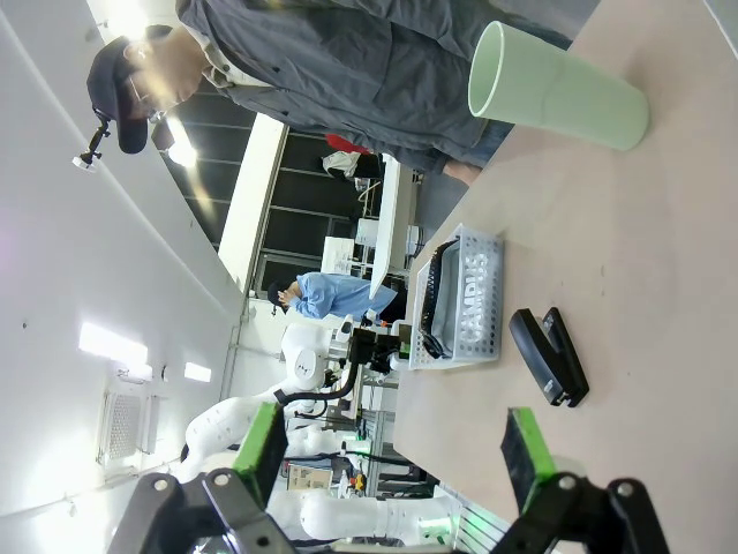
Seen from the camera, the spot at pixel (152, 238) lies at a depth of 9.8 ft.
The distance from the camera to the spot at pixel (248, 372) is 18.3 ft.
The picture puts the spot at pixel (185, 291) at a depth of 12.4 ft.
A straight line from the spot at pixel (731, 260) to the spot at pixel (236, 365) would be 19.2 ft long.
The distance from the spot at pixel (179, 395) to the spot at pixel (623, 35) is 14.0 ft.
The vector from the spot at pixel (248, 372) to the spot at pixel (152, 238) has a length of 9.9 ft.
From the lens, the spot at pixel (179, 395) is about 12.4 ft away.
From the viewpoint, the spot at pixel (623, 35) is farther than the spot at pixel (731, 260) by approximately 0.4 ft.
